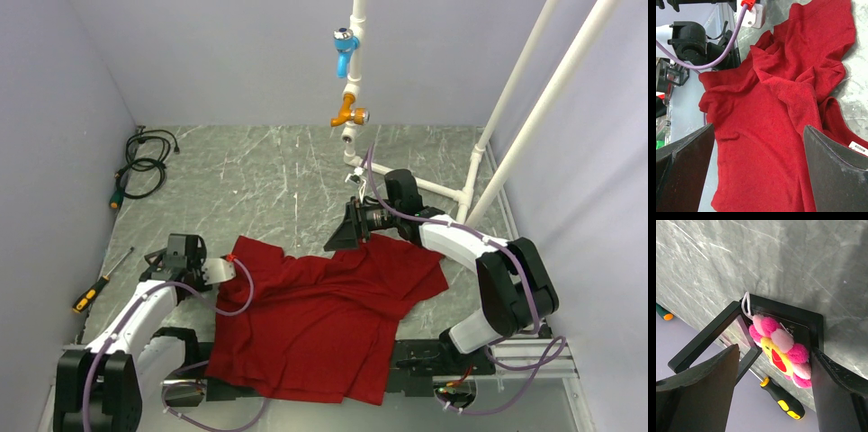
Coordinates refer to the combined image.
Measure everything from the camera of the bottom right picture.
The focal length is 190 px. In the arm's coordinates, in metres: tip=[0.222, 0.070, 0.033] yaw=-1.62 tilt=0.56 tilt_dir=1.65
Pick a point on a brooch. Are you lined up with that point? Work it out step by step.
Brooch: pixel (783, 355)
Spot straight below the gripper: (774, 349)
Offset right in the picture ≈ 0.011 m
Offset up in the picture ≈ 0.010 m (measured parallel to the ground, though from here the point appears below the landing spot)
Picture right, in the arm's axes = (cos(yaw), sin(yaw)) = (cos(-1.62), sin(-1.62)) = (-0.049, -0.999)
Picture up, in the arm's axes = (-sin(yaw), cos(yaw)) = (0.999, -0.049)
Move = offset right * picture right + offset up * picture up = 0.011 * (-0.049, -0.999) + 0.010 * (0.999, -0.049) = (0.009, -0.011) m
Target = tip + move = (0.222, 0.070) + (0.009, -0.011) = (0.231, 0.059) m
Length of the move = sqrt(0.009^2 + (-0.011)^2) = 0.014 m
Lined up (within 0.02 m)? 0.014 < 0.02, so yes
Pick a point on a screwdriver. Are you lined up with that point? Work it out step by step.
Screwdriver: pixel (783, 400)
Spot straight below the gripper: (774, 349)
Offset right in the picture ≈ 0.003 m
Offset up in the picture ≈ -0.190 m
Picture right, in the arm's axes = (cos(yaw), sin(yaw)) = (cos(-1.62), sin(-1.62)) = (-0.049, -0.999)
Picture up, in the arm's axes = (-sin(yaw), cos(yaw)) = (0.999, -0.049)
Move = offset right * picture right + offset up * picture up = 0.003 * (-0.049, -0.999) + (-0.190) * (0.999, -0.049) = (-0.190, 0.006) m
Target = tip + move = (0.222, 0.070) + (-0.190, 0.006) = (0.032, 0.076) m
Length of the move = sqrt((-0.190)^2 + 0.006^2) = 0.190 m
Lined up (within 0.02 m)? 0.190 >= 0.02, so no
